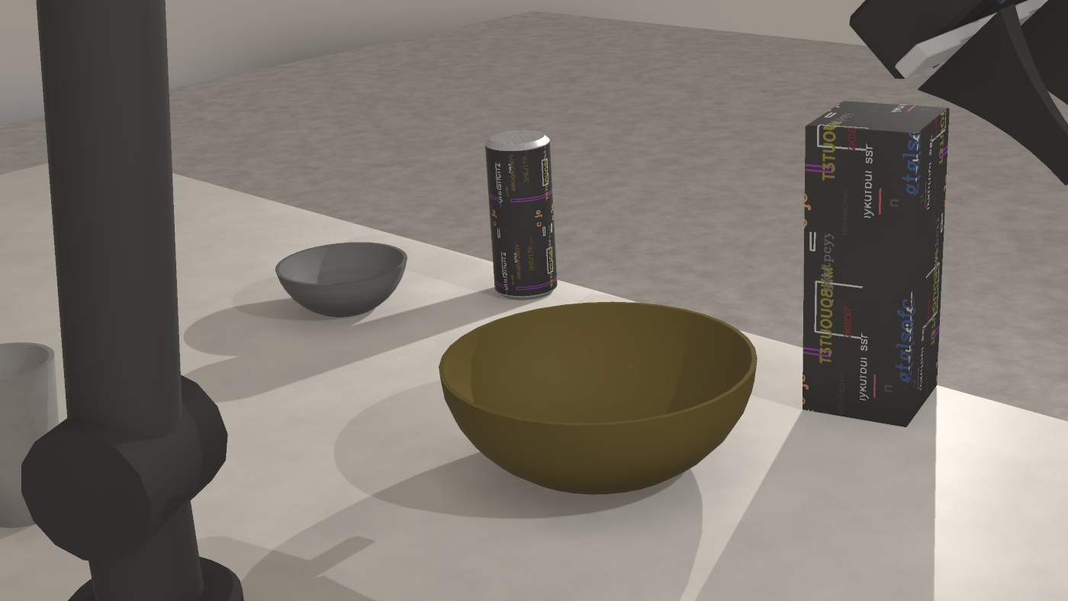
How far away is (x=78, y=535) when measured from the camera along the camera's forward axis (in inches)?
26.87

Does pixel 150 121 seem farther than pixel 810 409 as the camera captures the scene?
No

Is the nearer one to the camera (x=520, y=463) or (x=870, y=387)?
(x=520, y=463)

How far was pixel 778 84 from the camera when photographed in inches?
212.49

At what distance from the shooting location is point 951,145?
14.595ft

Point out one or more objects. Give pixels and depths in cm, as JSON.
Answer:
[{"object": "bowl", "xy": [599, 386], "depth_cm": 98.3}, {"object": "box", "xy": [873, 259], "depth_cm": 91.8}]

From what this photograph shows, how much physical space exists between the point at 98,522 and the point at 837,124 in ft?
1.65

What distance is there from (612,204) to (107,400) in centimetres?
343.1

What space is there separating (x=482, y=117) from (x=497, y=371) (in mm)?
4251

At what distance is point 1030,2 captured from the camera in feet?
1.82

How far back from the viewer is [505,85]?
5652mm

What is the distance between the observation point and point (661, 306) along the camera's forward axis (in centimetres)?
97.5

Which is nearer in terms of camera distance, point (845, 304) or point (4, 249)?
point (845, 304)

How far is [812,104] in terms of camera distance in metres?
5.07

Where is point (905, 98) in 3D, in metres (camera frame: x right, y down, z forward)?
(1.295, -0.704, 5.065)

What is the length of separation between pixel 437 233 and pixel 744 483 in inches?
119.55

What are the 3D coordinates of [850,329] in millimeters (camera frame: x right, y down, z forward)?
(205, 19, 943)

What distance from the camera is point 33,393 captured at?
2.811 ft
